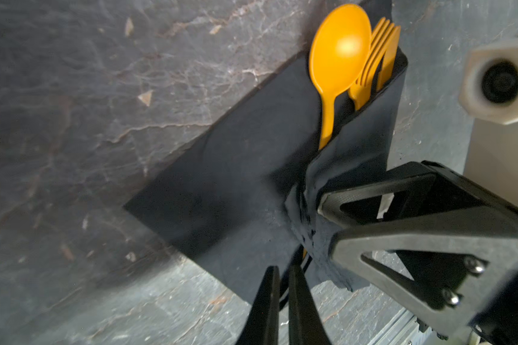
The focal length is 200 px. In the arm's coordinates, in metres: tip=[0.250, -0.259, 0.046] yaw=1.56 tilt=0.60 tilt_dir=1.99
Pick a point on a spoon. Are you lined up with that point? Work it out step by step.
Spoon: pixel (337, 52)
Going straight down, the gripper lands at: (250, 241)
Error right in the picture ≈ 0.053 m
Error up in the picture ≈ 0.103 m
Picture right, in the arm's axes = (cos(yaw), sin(yaw)) = (cos(1.56), sin(1.56)) = (0.011, 1.000)
Picture up, in the arm's axes = (-sin(yaw), cos(yaw)) = (-1.000, 0.011)
Move = error right × picture right + error up × picture up = 0.053 × (0.011, 1.000) + 0.103 × (-1.000, 0.011) = (-0.102, 0.054) m
Target = tip + move = (0.250, -0.259) + (-0.102, 0.054) = (0.148, -0.205) m
Distance to move = √((-0.102)² + 0.054²) = 0.115 m
Lined up (within 0.02 m)? 0.115 ≥ 0.02, so no
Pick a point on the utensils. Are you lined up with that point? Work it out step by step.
Utensils: pixel (362, 89)
Going straight down, the gripper lands at: (250, 241)
Error right in the picture ≈ 0.081 m
Error up in the picture ≈ 0.086 m
Picture right, in the arm's axes = (cos(yaw), sin(yaw)) = (cos(1.56), sin(1.56)) = (0.011, 1.000)
Picture up, in the arm's axes = (-sin(yaw), cos(yaw)) = (-1.000, 0.011)
Move = error right × picture right + error up × picture up = 0.081 × (0.011, 1.000) + 0.086 × (-1.000, 0.011) = (-0.085, 0.082) m
Target = tip + move = (0.250, -0.259) + (-0.085, 0.082) = (0.165, -0.177) m
Distance to move = √((-0.085)² + 0.082²) = 0.118 m
Lined up (within 0.02 m)? 0.118 ≥ 0.02, so no
